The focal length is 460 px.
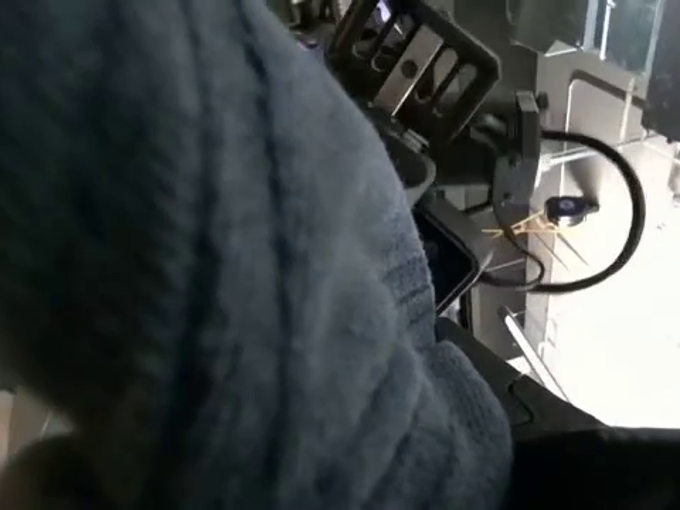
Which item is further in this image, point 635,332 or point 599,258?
point 599,258

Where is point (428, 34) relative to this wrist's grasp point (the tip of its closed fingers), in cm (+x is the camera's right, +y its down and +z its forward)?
(0.9, -9.7, 5.3)

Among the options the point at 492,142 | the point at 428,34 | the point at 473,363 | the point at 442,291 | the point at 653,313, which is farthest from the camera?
the point at 653,313

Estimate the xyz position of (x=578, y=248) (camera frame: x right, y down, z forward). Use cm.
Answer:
(194.7, -5.3, 354.9)

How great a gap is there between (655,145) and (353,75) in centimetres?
270.3

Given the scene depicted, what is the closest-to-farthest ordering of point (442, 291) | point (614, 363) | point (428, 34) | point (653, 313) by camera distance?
point (428, 34)
point (442, 291)
point (653, 313)
point (614, 363)

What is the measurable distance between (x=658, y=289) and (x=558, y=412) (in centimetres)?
313.3

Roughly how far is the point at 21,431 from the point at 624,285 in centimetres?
327.1

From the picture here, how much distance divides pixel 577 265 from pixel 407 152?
12.795ft

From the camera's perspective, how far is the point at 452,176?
254 millimetres

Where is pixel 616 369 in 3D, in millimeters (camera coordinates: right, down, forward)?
(2030, 837, 3150)

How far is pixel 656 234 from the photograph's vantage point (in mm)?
2436

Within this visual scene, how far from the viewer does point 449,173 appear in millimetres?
254

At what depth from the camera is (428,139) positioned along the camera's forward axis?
0.18m

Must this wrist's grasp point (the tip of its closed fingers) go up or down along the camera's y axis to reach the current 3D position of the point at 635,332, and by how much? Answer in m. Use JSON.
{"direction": "down", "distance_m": 0.500}

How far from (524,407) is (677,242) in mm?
2861

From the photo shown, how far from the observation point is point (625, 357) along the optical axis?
303.4 cm

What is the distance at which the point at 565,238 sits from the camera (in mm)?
3631

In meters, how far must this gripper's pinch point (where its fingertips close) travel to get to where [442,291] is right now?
0.11

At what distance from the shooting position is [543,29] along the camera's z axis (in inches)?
99.75

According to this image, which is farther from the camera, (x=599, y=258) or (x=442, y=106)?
(x=599, y=258)

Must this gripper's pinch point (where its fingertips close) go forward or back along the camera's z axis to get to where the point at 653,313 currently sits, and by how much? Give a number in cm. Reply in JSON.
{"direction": "forward", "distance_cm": 253.3}

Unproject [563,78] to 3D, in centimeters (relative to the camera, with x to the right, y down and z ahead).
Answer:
(162.0, -128.4, 316.5)

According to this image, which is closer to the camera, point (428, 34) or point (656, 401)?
point (428, 34)

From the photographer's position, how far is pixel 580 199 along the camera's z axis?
3.32 m

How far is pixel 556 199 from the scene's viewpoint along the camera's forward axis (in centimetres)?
340.0

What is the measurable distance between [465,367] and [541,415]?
0.057 ft
